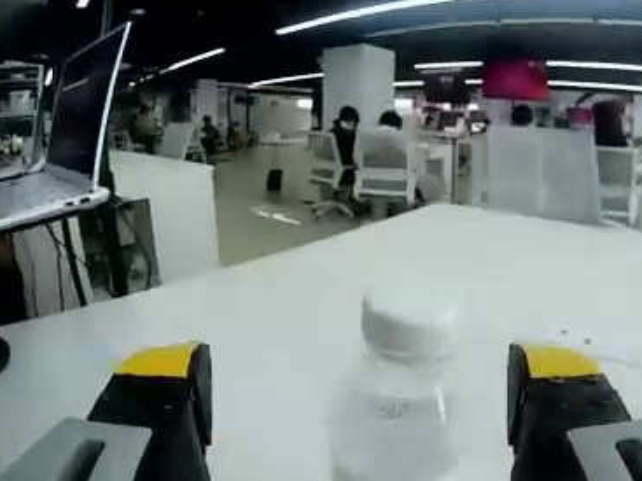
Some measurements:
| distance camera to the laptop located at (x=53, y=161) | 0.57 m |
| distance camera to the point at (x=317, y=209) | 3.80 m |
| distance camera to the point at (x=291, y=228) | 3.30 m |
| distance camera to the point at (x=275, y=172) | 4.66 m |
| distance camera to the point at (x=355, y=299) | 0.50 m |
